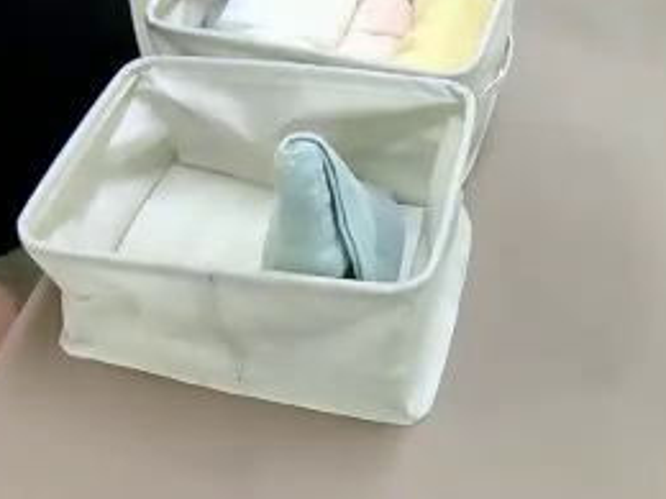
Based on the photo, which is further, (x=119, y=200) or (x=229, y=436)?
(x=119, y=200)

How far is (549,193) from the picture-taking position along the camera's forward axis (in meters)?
0.783

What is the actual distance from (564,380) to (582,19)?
1.589 feet

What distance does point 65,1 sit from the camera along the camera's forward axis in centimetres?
77.7

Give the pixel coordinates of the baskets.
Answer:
(252, 262)

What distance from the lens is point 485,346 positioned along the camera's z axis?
672 mm

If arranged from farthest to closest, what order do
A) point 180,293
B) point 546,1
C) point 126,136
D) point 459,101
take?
point 546,1 → point 126,136 → point 459,101 → point 180,293

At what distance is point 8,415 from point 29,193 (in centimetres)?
28.0

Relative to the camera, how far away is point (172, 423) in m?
0.630

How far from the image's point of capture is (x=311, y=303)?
0.554m

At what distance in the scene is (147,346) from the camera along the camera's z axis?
63.8 centimetres

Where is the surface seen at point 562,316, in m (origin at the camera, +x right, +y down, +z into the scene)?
(0.174, 0.050, 0.691)

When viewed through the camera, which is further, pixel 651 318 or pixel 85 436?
pixel 651 318

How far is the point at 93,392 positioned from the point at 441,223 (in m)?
0.279

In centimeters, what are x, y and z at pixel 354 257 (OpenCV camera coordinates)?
(1.3, 0.5, 57.0)

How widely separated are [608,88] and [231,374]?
0.492m

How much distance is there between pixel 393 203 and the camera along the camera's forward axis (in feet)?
2.427

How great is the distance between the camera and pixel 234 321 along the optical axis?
1.931 ft
